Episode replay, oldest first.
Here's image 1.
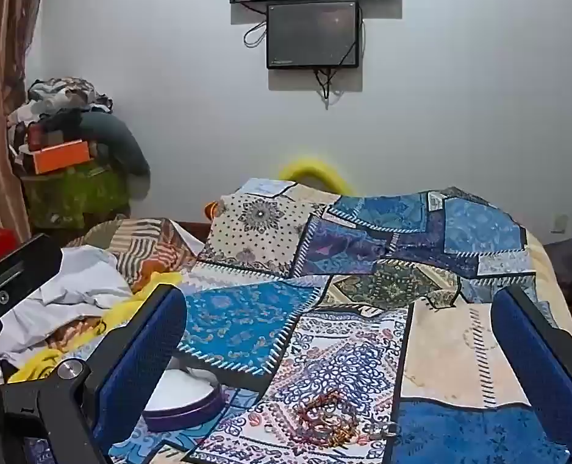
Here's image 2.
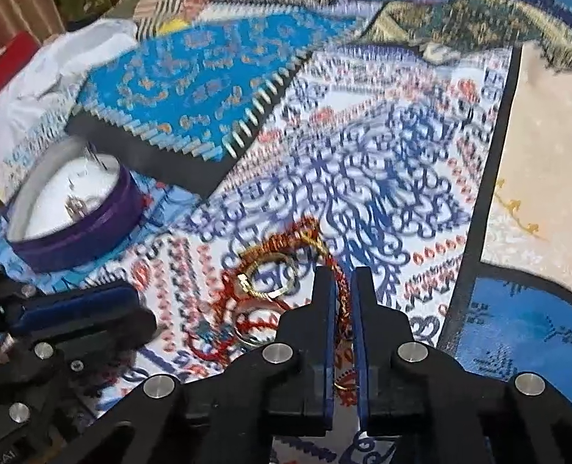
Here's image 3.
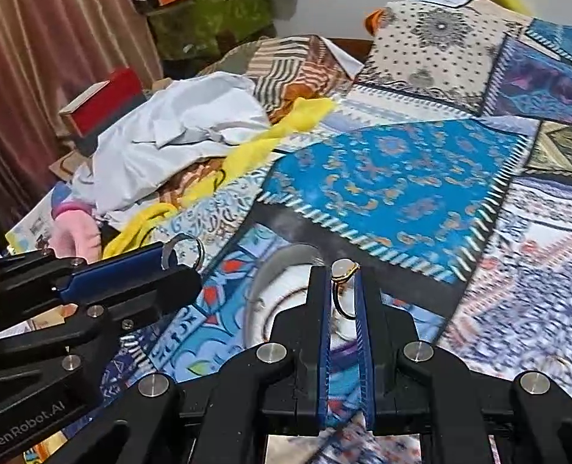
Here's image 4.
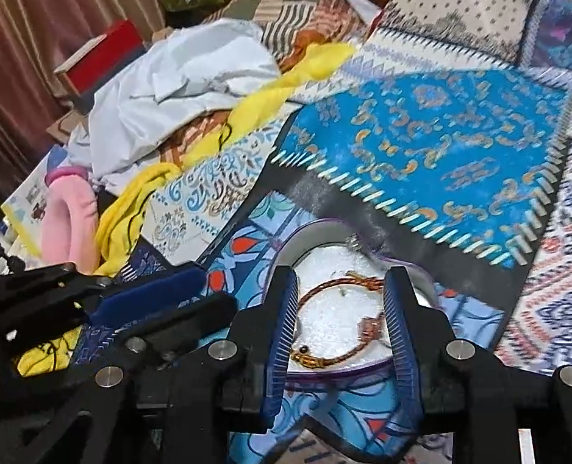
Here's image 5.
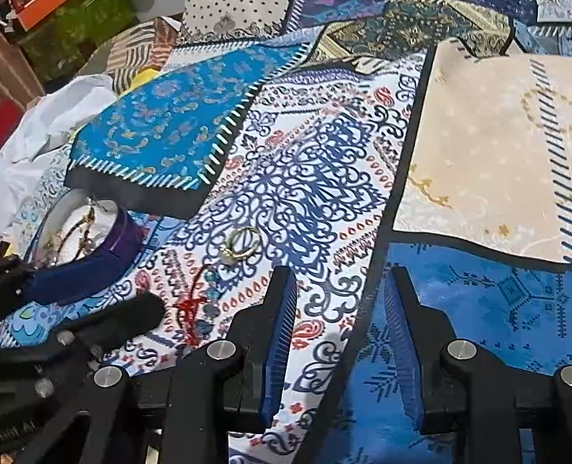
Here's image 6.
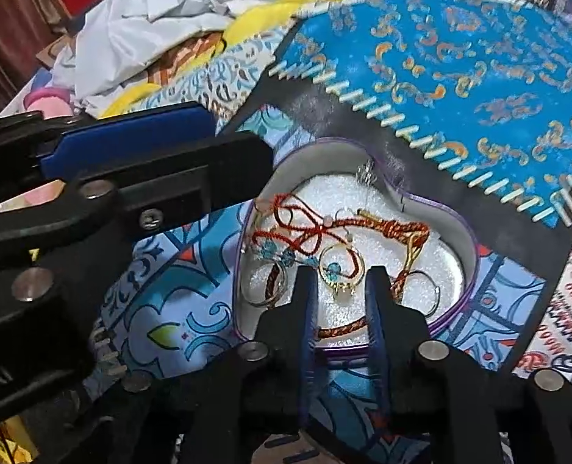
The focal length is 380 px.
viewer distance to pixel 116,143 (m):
0.11
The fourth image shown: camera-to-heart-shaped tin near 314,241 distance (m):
0.23
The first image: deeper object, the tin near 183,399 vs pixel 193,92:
pixel 193,92
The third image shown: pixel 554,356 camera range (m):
0.17
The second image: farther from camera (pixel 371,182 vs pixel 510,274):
pixel 371,182
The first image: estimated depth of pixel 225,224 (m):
0.88
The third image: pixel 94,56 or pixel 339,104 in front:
pixel 339,104
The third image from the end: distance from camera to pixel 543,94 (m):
0.31
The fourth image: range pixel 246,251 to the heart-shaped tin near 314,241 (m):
0.06
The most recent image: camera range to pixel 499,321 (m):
0.15
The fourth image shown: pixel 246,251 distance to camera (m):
0.27
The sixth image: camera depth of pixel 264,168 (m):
0.10
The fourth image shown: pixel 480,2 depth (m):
0.40
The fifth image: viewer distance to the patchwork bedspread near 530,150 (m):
0.21
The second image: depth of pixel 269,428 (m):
0.07
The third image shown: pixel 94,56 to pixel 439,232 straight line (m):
1.77
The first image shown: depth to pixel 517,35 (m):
1.22
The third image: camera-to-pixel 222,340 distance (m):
0.29
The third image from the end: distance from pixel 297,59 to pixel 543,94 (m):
0.59
